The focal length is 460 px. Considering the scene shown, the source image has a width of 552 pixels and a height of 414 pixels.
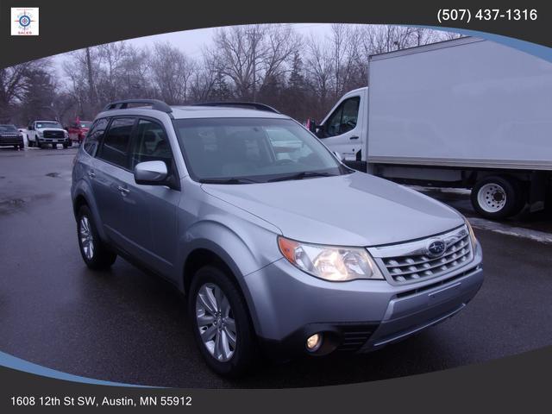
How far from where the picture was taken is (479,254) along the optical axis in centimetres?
338

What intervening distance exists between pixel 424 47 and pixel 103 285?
7003mm

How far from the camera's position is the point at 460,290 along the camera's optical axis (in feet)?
10.0

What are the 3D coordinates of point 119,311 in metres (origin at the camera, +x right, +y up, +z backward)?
(-1.49, -1.00, -4.36)

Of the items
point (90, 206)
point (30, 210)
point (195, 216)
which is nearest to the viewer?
point (195, 216)

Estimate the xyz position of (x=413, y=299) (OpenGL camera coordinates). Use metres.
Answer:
(0.83, -0.56, -2.75)

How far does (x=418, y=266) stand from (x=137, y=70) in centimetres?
5399

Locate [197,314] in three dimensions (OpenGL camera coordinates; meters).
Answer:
(-0.59, -0.80, -3.39)

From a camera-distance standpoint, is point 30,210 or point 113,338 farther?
point 30,210

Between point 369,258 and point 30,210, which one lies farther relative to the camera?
point 30,210

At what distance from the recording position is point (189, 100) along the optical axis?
4244 centimetres

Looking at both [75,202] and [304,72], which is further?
[304,72]

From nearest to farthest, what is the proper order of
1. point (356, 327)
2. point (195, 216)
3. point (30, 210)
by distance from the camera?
point (356, 327), point (195, 216), point (30, 210)

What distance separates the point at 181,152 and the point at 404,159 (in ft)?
21.4

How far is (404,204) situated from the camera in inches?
133

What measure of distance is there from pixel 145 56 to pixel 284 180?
5208 centimetres

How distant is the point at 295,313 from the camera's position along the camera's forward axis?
2654 mm

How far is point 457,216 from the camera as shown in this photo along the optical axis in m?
3.44

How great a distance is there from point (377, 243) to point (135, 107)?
342 cm

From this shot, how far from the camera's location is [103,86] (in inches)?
2180

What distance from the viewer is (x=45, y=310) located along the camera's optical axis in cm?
438

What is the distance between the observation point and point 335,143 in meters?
10.9

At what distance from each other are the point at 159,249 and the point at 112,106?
8.25 feet
